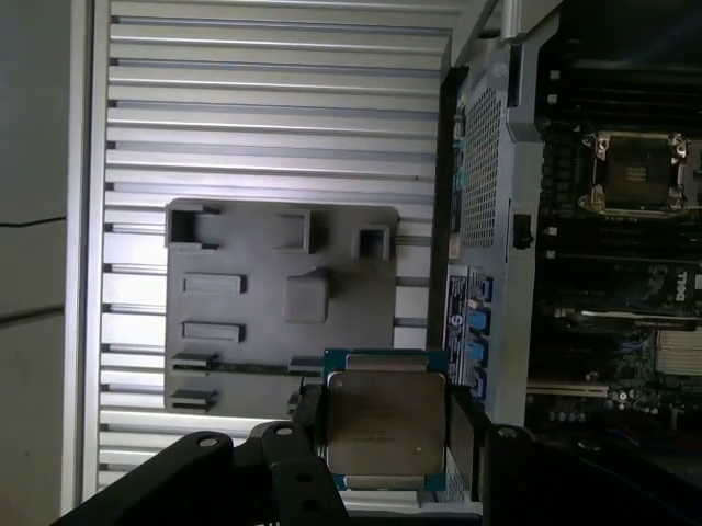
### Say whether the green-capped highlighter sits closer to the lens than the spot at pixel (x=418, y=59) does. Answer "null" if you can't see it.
null

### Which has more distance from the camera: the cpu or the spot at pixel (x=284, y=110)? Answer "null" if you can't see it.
spot at pixel (x=284, y=110)

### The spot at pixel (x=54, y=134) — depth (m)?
1.257

